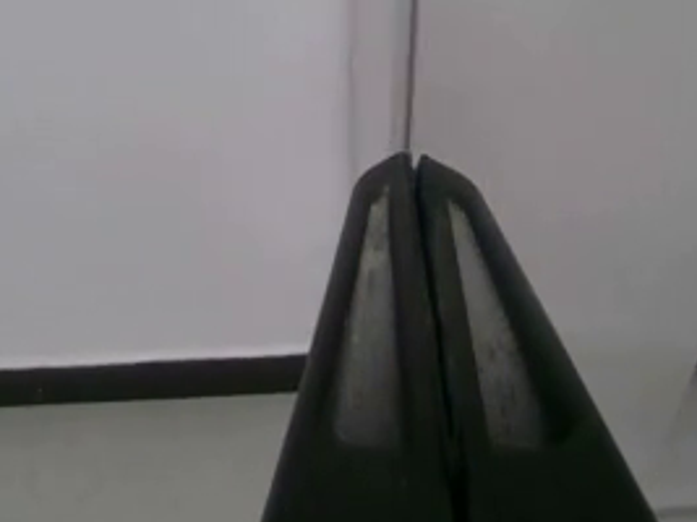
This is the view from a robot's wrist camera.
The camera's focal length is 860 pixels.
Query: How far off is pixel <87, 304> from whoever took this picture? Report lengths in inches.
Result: In this image, the depth of pixel <87, 304> is roughly 36.4 inches.
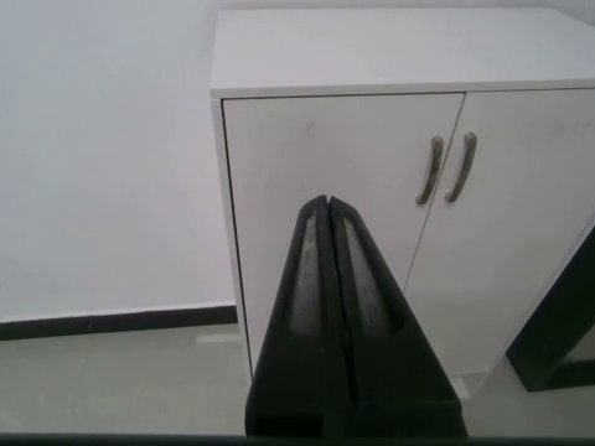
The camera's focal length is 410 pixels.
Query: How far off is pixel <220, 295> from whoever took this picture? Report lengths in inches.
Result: In this image, the depth of pixel <220, 295> is roughly 37.3 inches.
